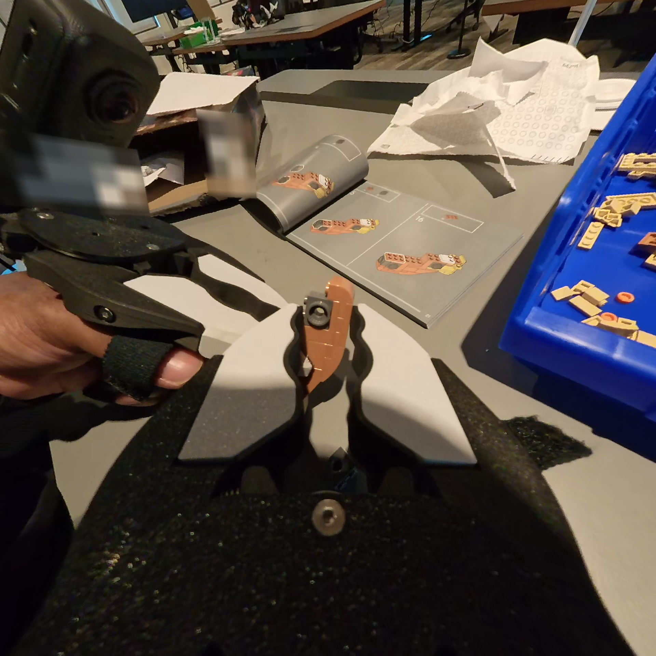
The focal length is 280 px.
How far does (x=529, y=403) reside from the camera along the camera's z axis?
15.6cm

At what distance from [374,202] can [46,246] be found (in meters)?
0.269

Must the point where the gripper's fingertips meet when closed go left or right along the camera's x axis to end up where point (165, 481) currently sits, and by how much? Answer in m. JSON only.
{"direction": "left", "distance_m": 0.034}

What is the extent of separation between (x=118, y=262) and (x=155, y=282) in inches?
0.71

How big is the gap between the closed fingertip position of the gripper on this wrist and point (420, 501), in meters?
0.103

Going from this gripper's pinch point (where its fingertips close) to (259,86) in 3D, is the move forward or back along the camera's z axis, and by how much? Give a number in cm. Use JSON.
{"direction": "forward", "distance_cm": 58.6}

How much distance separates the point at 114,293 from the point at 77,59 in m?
0.082

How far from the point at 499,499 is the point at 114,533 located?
0.244 ft

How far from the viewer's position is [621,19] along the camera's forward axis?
119.8 centimetres

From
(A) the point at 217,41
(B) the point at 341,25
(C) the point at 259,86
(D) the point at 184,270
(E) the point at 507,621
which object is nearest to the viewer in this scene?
(E) the point at 507,621

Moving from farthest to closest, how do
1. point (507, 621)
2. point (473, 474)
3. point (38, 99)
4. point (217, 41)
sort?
point (217, 41), point (38, 99), point (473, 474), point (507, 621)

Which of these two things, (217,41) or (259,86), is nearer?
(259,86)

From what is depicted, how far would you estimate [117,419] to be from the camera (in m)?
0.201

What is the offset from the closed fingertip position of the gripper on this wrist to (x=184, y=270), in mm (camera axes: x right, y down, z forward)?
(-86, -25, 21)

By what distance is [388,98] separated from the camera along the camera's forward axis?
19.28 inches

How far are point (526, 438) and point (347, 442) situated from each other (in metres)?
0.096

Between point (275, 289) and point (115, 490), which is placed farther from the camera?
point (275, 289)

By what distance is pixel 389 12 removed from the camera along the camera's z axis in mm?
4239

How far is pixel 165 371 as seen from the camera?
0.124 m

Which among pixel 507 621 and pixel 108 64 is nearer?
pixel 507 621

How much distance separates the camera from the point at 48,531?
16.3 cm

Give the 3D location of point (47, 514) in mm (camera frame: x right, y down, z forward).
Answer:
(-173, 115, 170)

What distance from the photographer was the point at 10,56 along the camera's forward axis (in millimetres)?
98

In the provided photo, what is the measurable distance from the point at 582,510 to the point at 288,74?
1.011 meters

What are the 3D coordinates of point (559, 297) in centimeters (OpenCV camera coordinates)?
(15.5, -2.1, 18.5)

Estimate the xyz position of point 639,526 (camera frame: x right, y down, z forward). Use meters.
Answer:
(0.134, 0.086, 0.119)

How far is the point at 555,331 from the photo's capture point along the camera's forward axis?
0.123m
